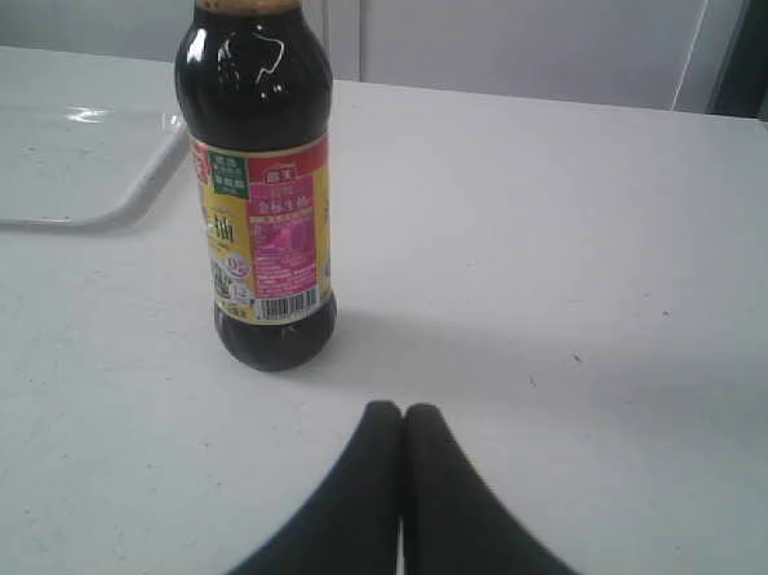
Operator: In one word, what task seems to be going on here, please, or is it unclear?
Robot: Unclear
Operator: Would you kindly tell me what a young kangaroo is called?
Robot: A young kangaroo is called a joey.
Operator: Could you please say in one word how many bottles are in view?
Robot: One
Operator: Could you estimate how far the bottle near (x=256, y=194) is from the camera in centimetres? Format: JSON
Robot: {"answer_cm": 26.6}
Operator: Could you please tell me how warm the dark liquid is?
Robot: Can't tell from a photo.
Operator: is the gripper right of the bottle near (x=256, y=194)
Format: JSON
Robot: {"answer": true}
